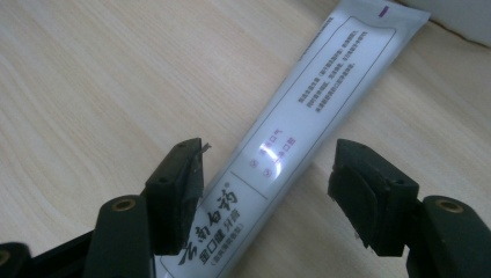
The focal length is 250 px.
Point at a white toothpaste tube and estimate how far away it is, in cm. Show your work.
Pixel: (368, 28)
Edge pixels: (259, 118), (310, 159)
Apparent size = √((310 - 259)² + (159 - 118)²) = 65 px
Actual size ≈ 2.9 cm
Depth = focal length × actual size / apparent size = 250 × 2.9 / 65 = 11.2 cm
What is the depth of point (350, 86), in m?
0.11
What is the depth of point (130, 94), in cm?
14.5
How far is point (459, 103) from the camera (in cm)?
12.9
